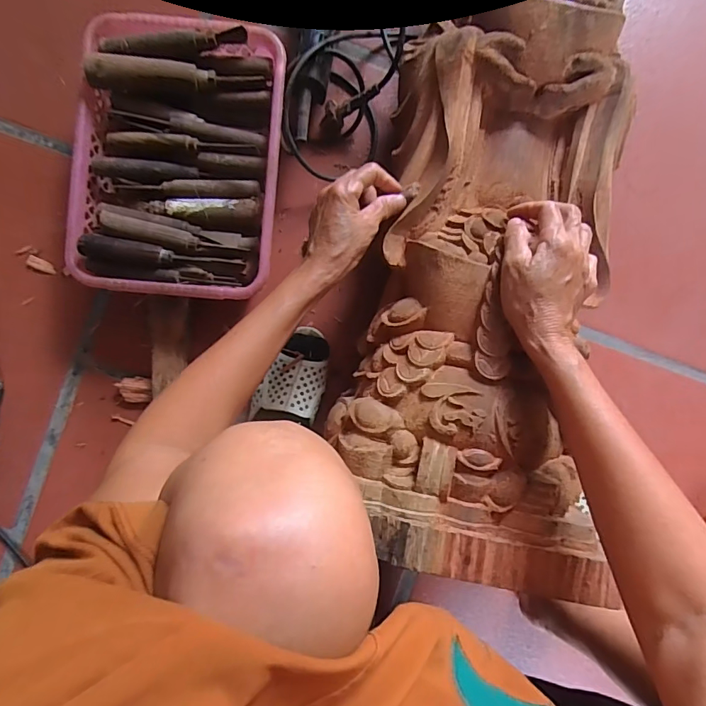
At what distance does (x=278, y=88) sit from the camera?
0.523 metres

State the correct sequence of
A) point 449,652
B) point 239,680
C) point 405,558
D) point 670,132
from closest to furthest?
point 239,680 < point 449,652 < point 405,558 < point 670,132

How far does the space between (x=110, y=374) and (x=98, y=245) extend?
186 mm

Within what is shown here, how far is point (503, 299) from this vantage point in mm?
399

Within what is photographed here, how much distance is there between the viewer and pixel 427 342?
43.1cm

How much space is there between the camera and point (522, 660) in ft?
2.026

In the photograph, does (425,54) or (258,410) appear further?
(258,410)

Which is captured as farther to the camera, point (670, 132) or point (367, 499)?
point (670, 132)

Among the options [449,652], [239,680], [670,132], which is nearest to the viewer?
[239,680]

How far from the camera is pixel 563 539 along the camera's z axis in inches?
16.38

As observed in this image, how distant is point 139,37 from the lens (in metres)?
0.513

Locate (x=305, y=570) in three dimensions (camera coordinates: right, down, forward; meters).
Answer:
(-0.017, 0.078, 0.160)

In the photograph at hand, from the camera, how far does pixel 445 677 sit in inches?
10.97

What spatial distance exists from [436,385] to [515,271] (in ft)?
0.401

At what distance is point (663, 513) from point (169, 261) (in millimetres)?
521

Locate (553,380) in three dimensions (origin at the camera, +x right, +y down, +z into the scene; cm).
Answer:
(16.6, 2.3, 37.0)

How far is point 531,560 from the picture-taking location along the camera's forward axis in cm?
39.9

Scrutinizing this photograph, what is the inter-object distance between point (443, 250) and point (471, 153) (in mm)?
120

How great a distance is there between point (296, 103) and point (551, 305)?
0.390m

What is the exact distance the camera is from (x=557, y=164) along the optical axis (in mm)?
475

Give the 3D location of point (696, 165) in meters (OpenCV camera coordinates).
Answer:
(0.473, -0.258, 0.618)

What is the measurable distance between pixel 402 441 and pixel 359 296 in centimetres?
25.4

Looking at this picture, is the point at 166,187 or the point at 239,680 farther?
the point at 166,187
